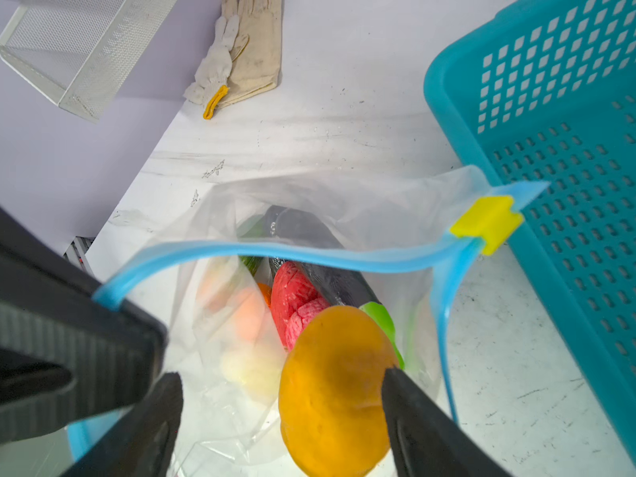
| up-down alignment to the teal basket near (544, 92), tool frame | Up 0.08 meters |
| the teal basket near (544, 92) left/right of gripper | Right |
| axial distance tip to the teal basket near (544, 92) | 0.20 meters |
